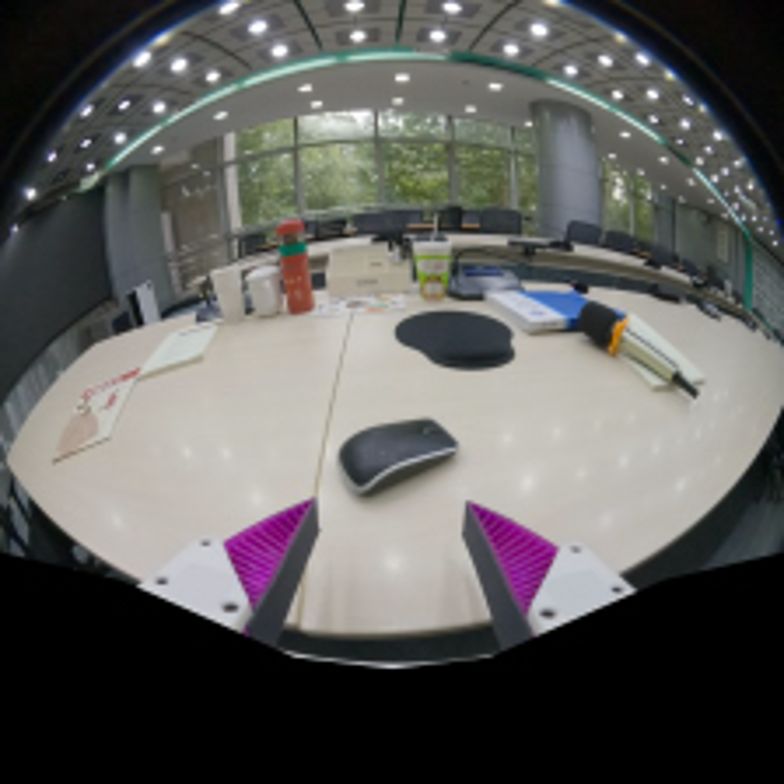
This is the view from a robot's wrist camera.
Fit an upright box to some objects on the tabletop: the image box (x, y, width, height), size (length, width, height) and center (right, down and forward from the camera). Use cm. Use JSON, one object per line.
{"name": "black computer mouse", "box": [340, 420, 118, 74], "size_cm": [10.1, 5.4, 2.6], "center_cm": [0.5, 5.7, 27.2]}

